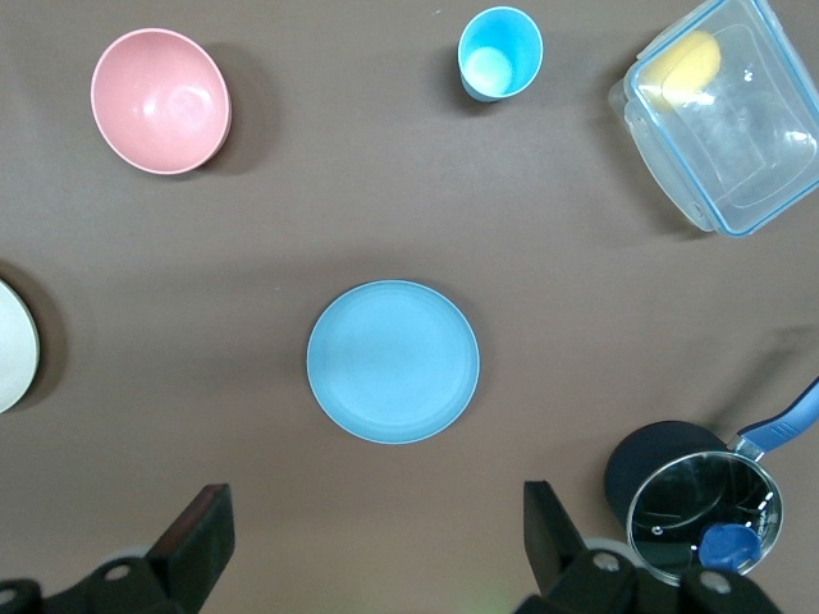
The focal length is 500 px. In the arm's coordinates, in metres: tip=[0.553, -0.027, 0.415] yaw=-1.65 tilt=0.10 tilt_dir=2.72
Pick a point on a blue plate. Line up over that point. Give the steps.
Blue plate: pixel (393, 363)
Going straight down, the gripper lands at: (412, 284)
Gap right in the picture ≈ -0.023 m
Gap up in the picture ≈ -0.097 m
Picture right, in the arm's axes = (cos(yaw), sin(yaw)) = (cos(-1.65), sin(-1.65)) = (-0.079, -0.997)
Picture up, in the arm's axes = (-sin(yaw), cos(yaw)) = (0.997, -0.079)
Move = gap right × picture right + gap up × picture up = -0.023 × (-0.079, -0.997) + (-0.097) × (0.997, -0.079) = (-0.095, 0.031) m
Goal = tip + move = (0.553, -0.027) + (-0.095, 0.031) = (0.458, 0.004) m
Distance to move = √((-0.095)² + 0.031²) = 0.100 m
Already lined up (within 0.02 m)? 0.100 ≥ 0.02, so no
